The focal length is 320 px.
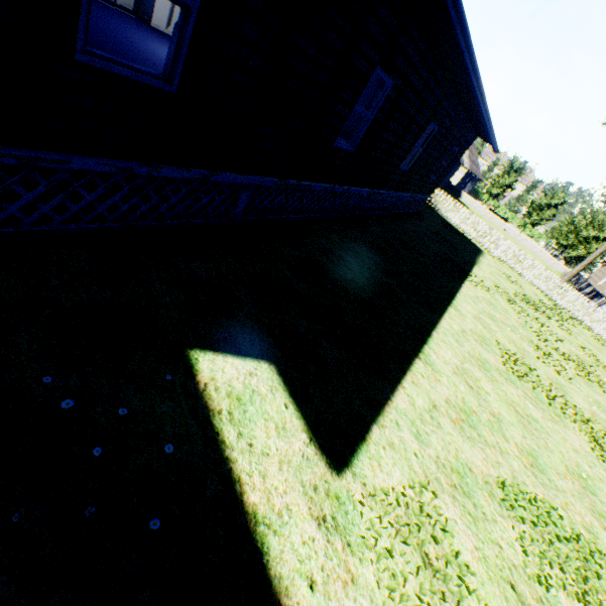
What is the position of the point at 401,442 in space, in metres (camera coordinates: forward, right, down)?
(4.39, 1.36, 1.91)

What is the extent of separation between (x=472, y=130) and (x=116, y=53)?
14.1m

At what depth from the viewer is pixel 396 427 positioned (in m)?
4.56

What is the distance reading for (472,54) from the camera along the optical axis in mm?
5619

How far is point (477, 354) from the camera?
26.1 feet

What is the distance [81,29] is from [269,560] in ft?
15.4

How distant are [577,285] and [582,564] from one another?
4264 cm

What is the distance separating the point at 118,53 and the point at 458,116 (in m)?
10.8

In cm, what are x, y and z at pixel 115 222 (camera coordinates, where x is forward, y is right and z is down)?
(449, -259, -111)

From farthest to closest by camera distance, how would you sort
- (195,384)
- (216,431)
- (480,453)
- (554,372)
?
(554,372), (480,453), (195,384), (216,431)

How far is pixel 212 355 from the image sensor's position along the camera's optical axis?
3.84 meters

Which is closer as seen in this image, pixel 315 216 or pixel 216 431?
pixel 216 431

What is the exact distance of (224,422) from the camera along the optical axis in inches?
130

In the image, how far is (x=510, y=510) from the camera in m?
4.48

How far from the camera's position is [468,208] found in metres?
41.0

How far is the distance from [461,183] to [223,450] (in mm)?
61528

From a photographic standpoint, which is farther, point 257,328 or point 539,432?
point 539,432

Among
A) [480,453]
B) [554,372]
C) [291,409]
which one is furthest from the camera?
[554,372]

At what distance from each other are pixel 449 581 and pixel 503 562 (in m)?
1.05

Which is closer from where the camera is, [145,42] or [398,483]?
[398,483]

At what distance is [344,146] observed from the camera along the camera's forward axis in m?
7.36

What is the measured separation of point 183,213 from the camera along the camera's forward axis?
17.4 feet

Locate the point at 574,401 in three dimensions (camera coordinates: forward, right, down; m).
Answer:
(9.04, 7.70, 2.81)
